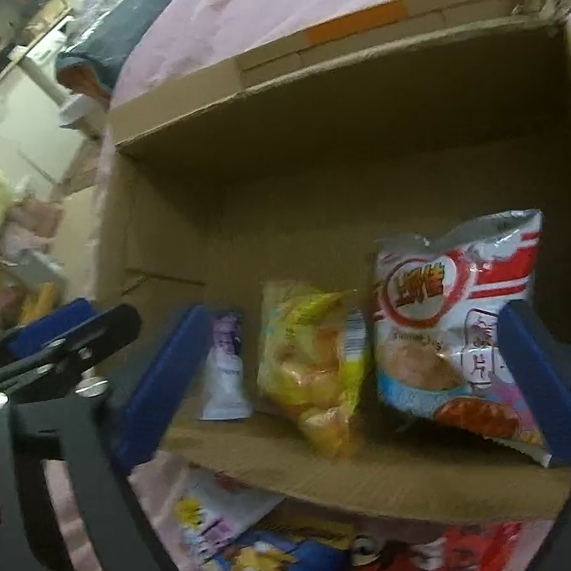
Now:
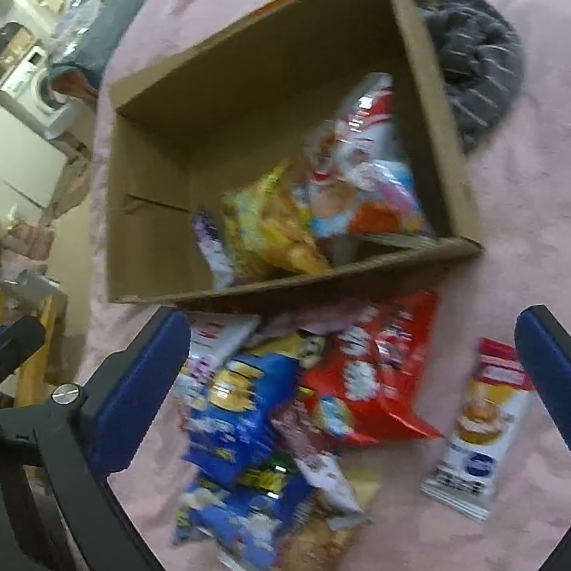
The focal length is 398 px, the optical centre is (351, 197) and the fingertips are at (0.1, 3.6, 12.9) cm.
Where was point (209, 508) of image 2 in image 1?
out of view
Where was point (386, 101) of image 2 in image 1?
[531, 255]
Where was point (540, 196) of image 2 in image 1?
out of view
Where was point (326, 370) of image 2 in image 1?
out of view
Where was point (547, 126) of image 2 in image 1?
out of view
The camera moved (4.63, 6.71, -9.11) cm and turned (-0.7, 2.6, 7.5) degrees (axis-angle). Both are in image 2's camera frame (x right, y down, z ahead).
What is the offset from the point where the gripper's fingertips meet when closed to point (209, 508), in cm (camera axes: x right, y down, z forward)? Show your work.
In image 1: out of view, so can't triangulate
Depth: about 16.6 cm
Right of the camera: about -8.2 cm
Down from the camera: about 18.0 cm
From the fingertips = (right, down, depth) - fingertips = (-8.2, 18.0, 16.6) - (0.1, 3.6, 12.9) = (-8.3, 14.4, 3.7) cm
Would closing now pinch that exact spot? no
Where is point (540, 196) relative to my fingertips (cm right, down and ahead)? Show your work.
In image 1: out of view, so can't triangulate
Depth: about 24.8 cm
Right of the camera: about 12.8 cm
Down from the camera: about -0.1 cm
From the fingertips = (right, down, depth) - fingertips = (12.8, -0.1, 24.8) - (0.1, 3.6, 12.9) = (12.7, -3.7, 11.9) cm
Would closing now pinch that exact spot? no
